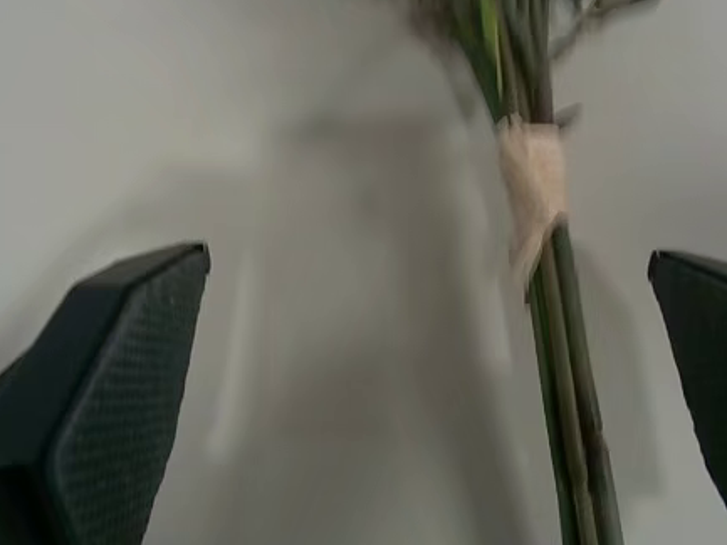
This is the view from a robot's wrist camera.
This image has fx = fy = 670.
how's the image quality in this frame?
Soft and blurry, dim lighting
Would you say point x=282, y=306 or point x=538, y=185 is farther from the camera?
point x=282, y=306
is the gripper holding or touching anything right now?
No, neither dark finger appears to be touching anything.
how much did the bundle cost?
Can't tell price from a photo
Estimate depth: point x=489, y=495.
~0.131 m
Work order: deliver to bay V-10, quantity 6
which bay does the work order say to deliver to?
The work order says bay V-10.
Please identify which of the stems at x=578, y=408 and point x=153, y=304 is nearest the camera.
point x=153, y=304
